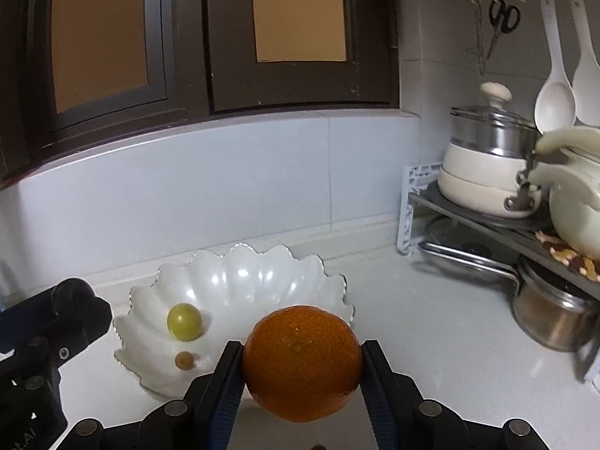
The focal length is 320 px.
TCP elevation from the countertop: 18 cm
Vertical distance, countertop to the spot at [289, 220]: 8 cm
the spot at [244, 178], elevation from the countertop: 16 cm
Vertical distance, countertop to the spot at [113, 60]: 41 cm
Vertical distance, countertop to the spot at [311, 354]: 20 cm
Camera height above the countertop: 28 cm
